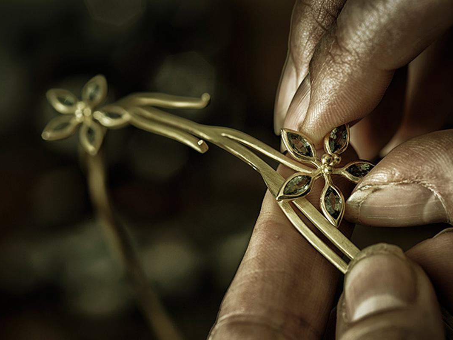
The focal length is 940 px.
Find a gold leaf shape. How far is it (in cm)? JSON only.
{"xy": [332, 204], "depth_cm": 20.8}
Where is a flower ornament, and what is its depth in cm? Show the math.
Location: (321, 170)
Opposite edges: (304, 136), (338, 224)
Apparent size = √((338 - 304)² + (224 - 136)²) = 94 px
True size ≈ 2.1 cm
Distance from the camera = focal length · true size / apparent size = 940 · 2.1 / 94 = 21.0 cm
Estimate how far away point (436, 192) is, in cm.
20.3
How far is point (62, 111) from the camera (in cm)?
27.0
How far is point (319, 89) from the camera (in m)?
0.216
